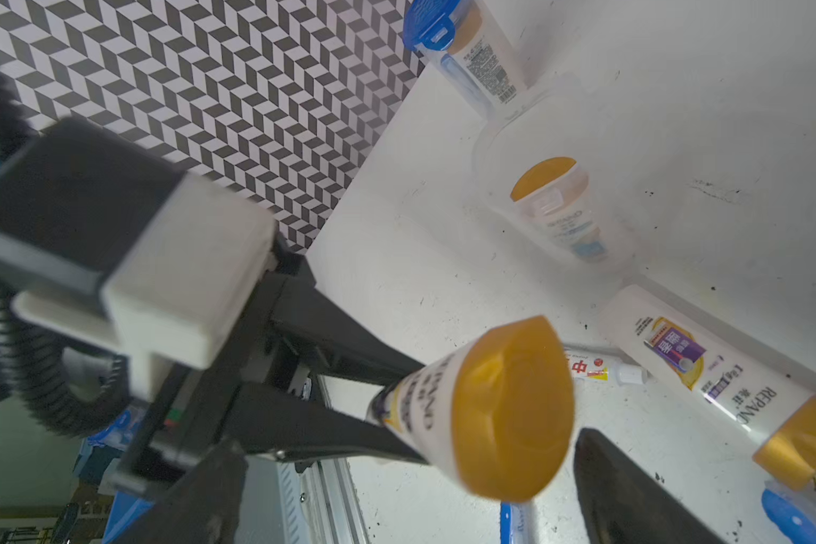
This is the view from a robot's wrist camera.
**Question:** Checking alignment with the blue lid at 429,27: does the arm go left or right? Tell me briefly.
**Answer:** Right for the blue lid at 429,27.

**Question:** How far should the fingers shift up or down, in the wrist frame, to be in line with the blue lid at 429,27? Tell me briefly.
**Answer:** Looks like 0.114 m up.

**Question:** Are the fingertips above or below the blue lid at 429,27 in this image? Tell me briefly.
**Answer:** The fingertips appear below the blue lid at 429,27 in the image.

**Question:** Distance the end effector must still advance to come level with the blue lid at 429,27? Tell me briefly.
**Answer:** I'd say 0.344 m.

